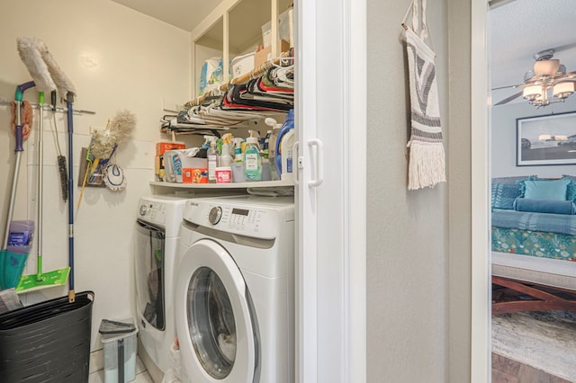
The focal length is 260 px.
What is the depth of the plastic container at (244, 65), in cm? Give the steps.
Opposite edges: (255, 52), (232, 78)
Actual size ~ 20.8 cm
Size in pixels = sqrt((255 - 232)**2 + (78 - 52)**2) = 35 px
Depth = focal length * actual size / size in pixels = 260 * 20.8 / 35 = 154.5 cm
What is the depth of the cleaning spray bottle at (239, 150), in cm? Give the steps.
Opposite edges: (239, 137), (239, 162)
Actual size ~ 13.0 cm
Size in pixels = 162 - 137 = 25 px
Depth = focal length * actual size / size in pixels = 260 * 13.0 / 25 = 135.2 cm
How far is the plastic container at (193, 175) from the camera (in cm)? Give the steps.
Opposite edges: (181, 175), (208, 175)
Actual size ~ 16.4 cm
Size in pixels = 208 - 181 = 27 px
Depth = focal length * actual size / size in pixels = 260 * 16.4 / 27 = 157.9 cm
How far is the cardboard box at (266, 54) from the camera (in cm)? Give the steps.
Opposite edges: (254, 62), (289, 43)
Actual size ~ 22.4 cm
Size in pixels = sqrt((289 - 254)**2 + (62 - 43)**2) = 40 px
Depth = focal length * actual size / size in pixels = 260 * 22.4 / 40 = 145.6 cm
